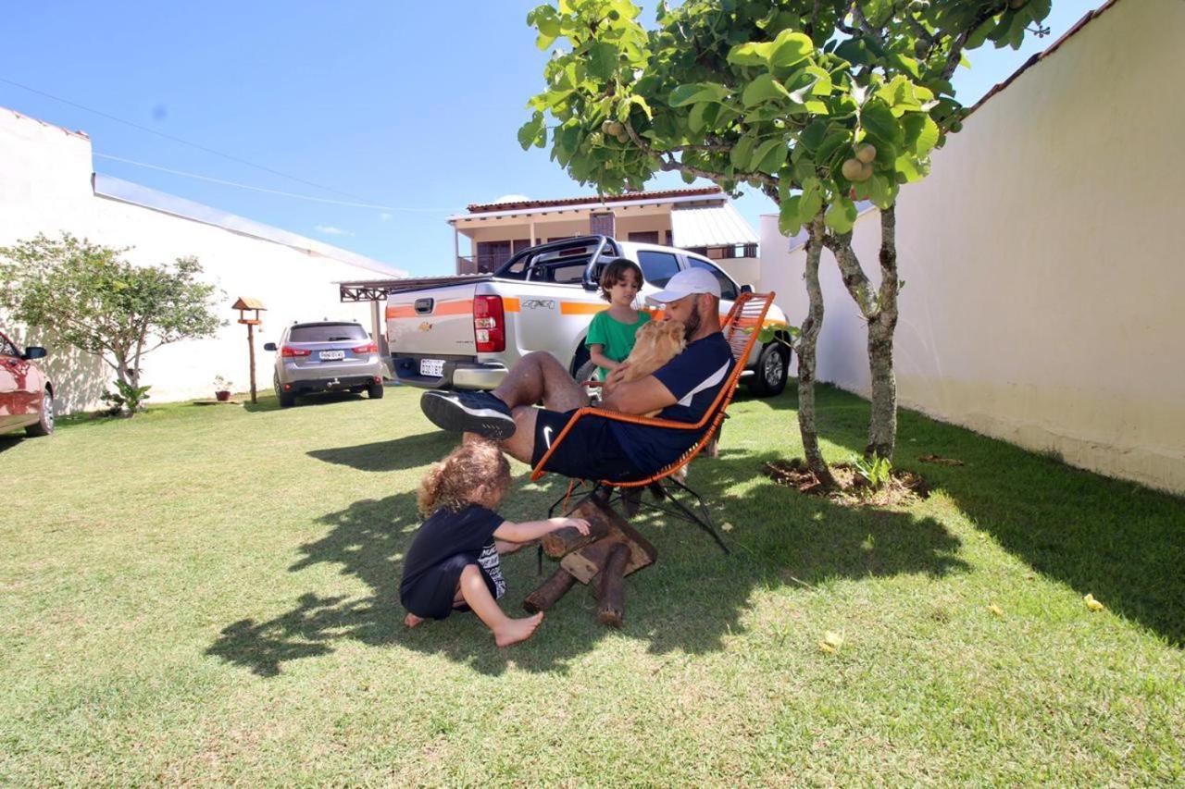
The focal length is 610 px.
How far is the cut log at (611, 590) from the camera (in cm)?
255.9
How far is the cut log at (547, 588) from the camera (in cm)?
257.8
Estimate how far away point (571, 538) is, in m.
2.785
